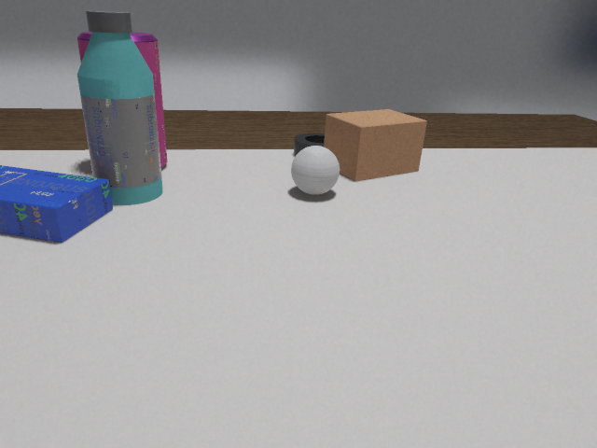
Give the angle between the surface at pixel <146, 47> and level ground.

90°

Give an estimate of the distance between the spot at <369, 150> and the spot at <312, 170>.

8.3 cm

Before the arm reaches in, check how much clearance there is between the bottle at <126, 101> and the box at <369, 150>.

17.2 cm

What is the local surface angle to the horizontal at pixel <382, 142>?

90°

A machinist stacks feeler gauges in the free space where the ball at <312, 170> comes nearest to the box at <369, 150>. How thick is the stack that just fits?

3.2 cm

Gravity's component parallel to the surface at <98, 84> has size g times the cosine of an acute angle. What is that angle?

0°

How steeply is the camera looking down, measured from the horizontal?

25°

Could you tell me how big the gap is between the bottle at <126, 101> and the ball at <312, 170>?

11.1 cm

